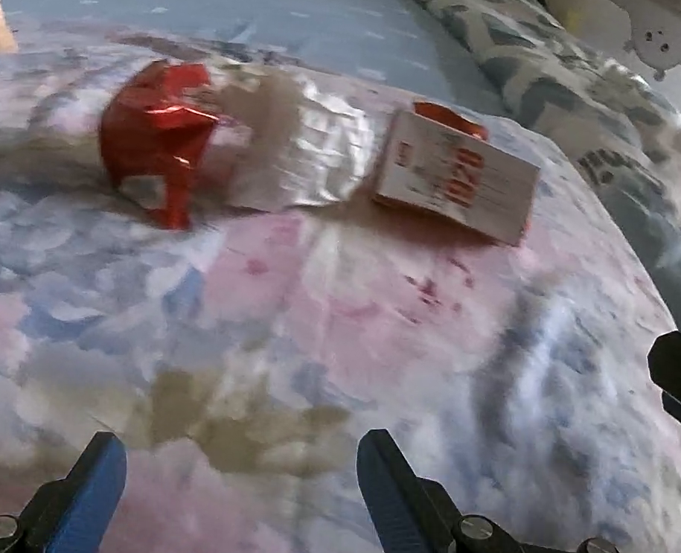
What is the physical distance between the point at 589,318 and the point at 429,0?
1.320 meters

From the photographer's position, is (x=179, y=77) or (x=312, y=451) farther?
(x=179, y=77)

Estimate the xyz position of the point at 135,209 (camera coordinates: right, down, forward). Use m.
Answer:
(-0.094, -0.033, 0.197)

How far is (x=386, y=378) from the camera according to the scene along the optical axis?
17.3cm

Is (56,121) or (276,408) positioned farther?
(56,121)

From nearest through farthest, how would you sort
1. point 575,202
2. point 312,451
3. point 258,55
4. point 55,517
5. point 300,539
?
point 55,517, point 300,539, point 312,451, point 575,202, point 258,55

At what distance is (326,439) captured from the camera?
148 millimetres

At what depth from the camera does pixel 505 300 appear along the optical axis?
0.229 m

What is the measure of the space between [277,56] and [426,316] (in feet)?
1.502

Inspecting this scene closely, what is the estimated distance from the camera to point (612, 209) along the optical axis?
40.5cm

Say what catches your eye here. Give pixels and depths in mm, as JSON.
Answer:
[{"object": "floral blanket", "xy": [260, 353], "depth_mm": 163}]

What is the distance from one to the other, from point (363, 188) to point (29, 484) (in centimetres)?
21.5

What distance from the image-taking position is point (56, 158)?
0.683 feet

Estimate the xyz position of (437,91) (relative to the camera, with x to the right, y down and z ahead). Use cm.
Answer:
(16.3, -29.1, 67.9)

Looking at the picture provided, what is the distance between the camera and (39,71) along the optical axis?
276 mm

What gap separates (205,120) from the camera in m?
0.179

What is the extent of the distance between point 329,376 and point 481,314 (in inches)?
3.52

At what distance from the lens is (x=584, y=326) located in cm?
23.6
